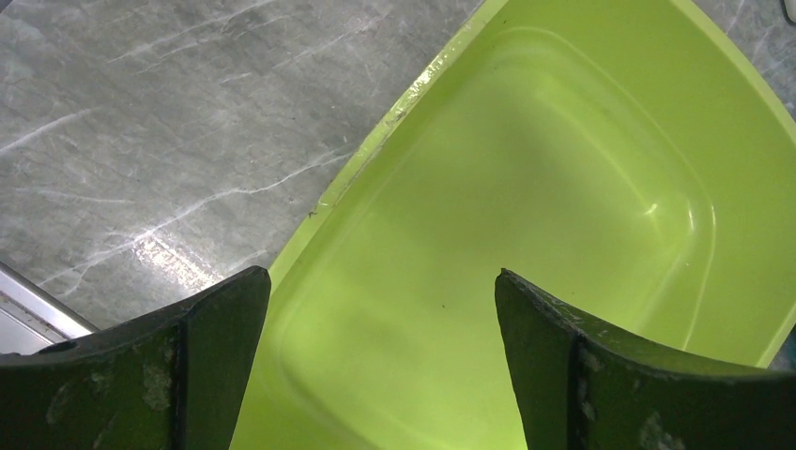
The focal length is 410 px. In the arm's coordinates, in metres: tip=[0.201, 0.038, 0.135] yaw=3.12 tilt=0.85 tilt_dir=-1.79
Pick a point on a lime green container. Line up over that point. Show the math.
Lime green container: at (575, 158)
Going straight down, the gripper lands at: (346, 241)
Error right in the image ≈ 0.170 m
Error up in the image ≈ 0.061 m
Image right, in the arm's axes = (cos(yaw), sin(yaw)) = (cos(3.12), sin(3.12)) = (-1.000, 0.022)
Image up, in the arm's axes = (-sin(yaw), cos(yaw)) = (-0.022, -1.000)
Move = error right * image right + error up * image up = 0.170 * (-1.000, 0.022) + 0.061 * (-0.022, -1.000) = (-0.171, -0.057) m
Goal = tip + move = (0.201, 0.038) + (-0.171, -0.057) = (0.030, -0.019) m
Length of the move = sqrt((-0.171)^2 + (-0.057)^2) = 0.180 m
Lined up to begin with (within 0.02 m)? 0.180 >= 0.02, so no
